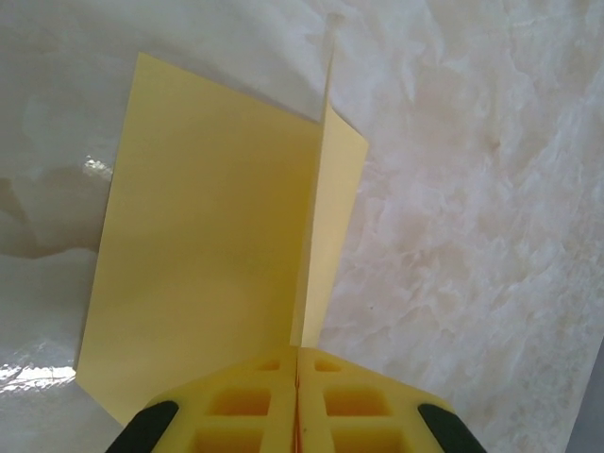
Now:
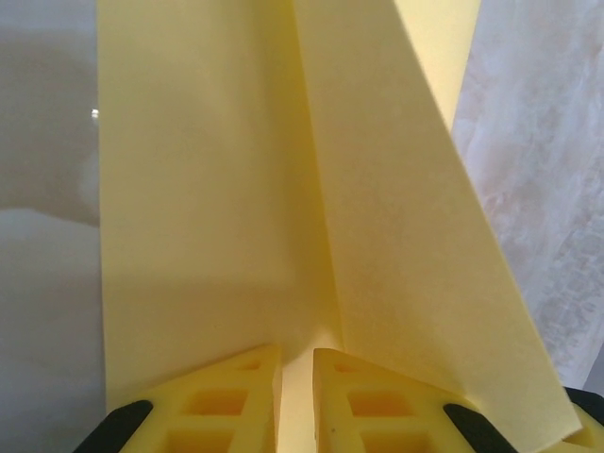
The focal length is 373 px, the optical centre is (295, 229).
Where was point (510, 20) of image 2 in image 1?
[403, 134]
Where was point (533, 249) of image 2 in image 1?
[463, 298]
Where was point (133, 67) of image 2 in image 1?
[146, 178]
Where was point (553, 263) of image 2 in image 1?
[490, 312]
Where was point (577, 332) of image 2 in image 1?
[539, 383]
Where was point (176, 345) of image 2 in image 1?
[158, 335]
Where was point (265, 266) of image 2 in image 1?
[219, 290]
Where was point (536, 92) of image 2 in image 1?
[439, 178]
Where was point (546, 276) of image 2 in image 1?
[485, 324]
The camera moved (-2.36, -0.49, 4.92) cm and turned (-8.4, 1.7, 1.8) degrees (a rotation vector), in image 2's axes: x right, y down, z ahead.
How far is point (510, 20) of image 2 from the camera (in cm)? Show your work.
Same point in image 1: (403, 134)
Lens distortion: small
Corrected for the turn = (403, 134) rotated by (8.4, -1.7, -1.8) degrees = (392, 71)
Parallax in x = 392 - 510 = -118 px
Pixels from centre = 392 - 295 = 97 px
Depth = (focal length * move right - pixels from centre * move ahead) / parallax = (373 * (-2.36) - 97 * 4.92) / (-118) = (-880.28 - 477.24) / (-118) = -1357.52 / (-118) = 11.5 cm
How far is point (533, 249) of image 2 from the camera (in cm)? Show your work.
Same point in image 1: (463, 298)
Lens distortion: small
Corrected for the turn = (463, 298) rotated by (8.4, -1.7, -1.8) degrees = (449, 237)
Parallax in x = 449 - 533 = -84 px
Pixels from centre = 449 - 295 = 154 px
Depth = (focal length * move right - pixels from centre * move ahead) / parallax = (373 * (-2.36) - 154 * 4.92) / (-84) = (-880.28 - 757.68) / (-84) = -1637.96 / (-84) = 19.5 cm
